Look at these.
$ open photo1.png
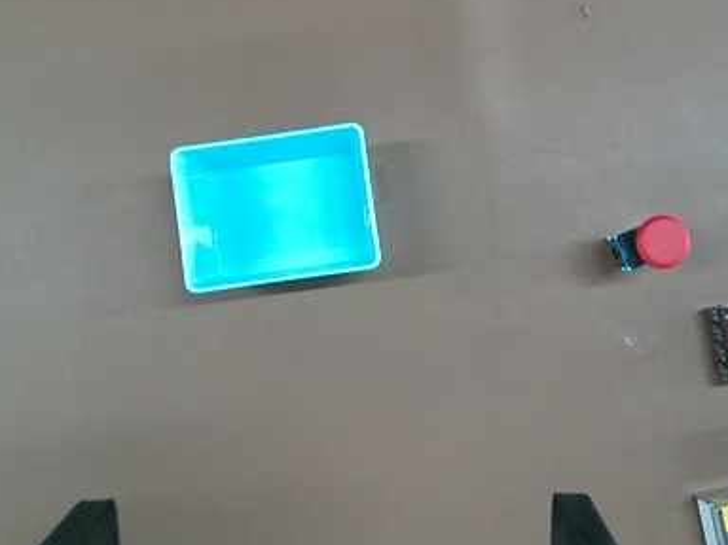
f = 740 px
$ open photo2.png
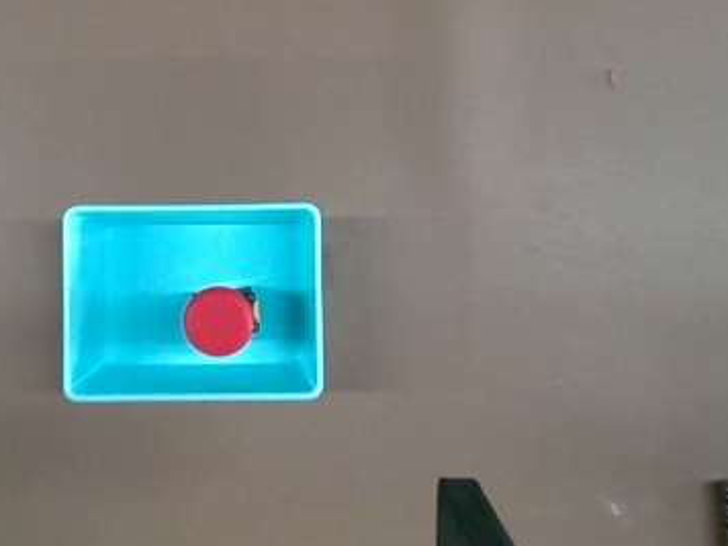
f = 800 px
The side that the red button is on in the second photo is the left.
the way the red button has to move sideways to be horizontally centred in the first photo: left.
